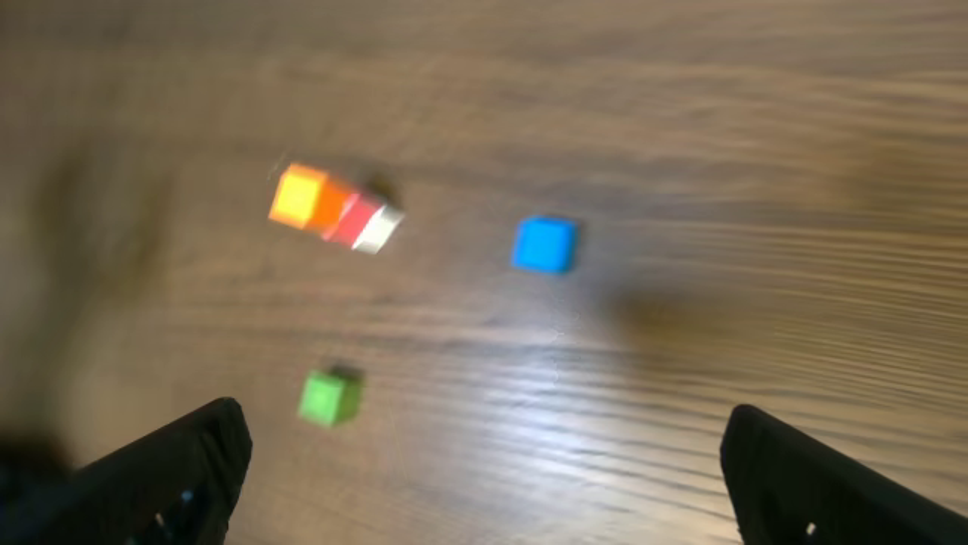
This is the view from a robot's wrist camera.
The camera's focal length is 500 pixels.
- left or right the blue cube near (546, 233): right
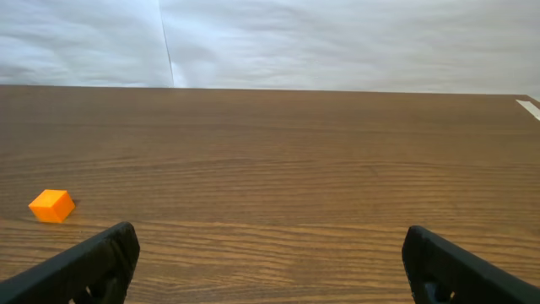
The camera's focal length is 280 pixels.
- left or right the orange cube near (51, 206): left
